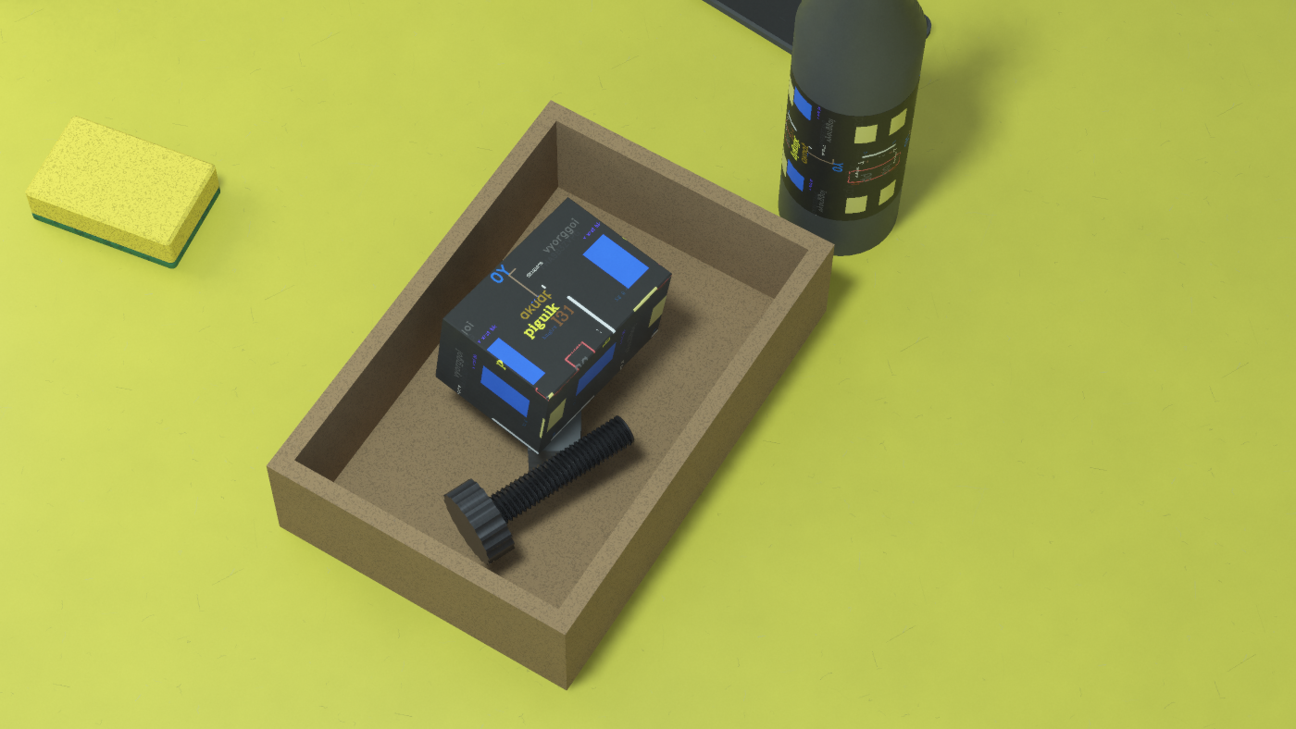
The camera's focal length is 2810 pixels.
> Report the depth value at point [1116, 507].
Roughly 1.67 m.
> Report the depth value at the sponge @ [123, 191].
Roughly 1.74 m.
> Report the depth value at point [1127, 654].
Roughly 1.62 m.
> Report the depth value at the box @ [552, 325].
Roughly 1.61 m.
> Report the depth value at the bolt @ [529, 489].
Roughly 1.62 m.
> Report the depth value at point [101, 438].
Roughly 1.68 m.
